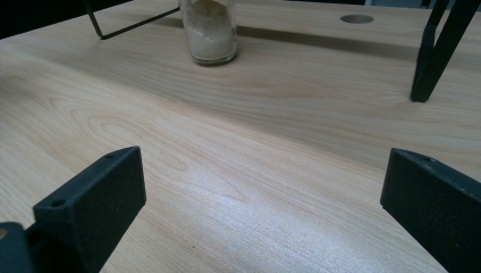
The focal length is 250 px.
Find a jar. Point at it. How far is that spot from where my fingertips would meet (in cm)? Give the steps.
Where the fingertips would meet: at (259, 150), depth ≈ 11.2 cm
Jar: at (210, 31), depth ≈ 33.2 cm
Ahead = object depth - fingertip depth = 33.2 - 11.2 = 22.0 cm
Right of the fingertips ≈ -4.9 cm
Down from the fingertips ≈ -14.8 cm
Distance = √(ahead² + right² + down²) = √(22.0² + (-4.9)² + (-14.8)²) = 27.0 cm
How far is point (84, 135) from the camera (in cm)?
25.4
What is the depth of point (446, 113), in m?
0.251
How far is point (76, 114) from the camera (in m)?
0.285
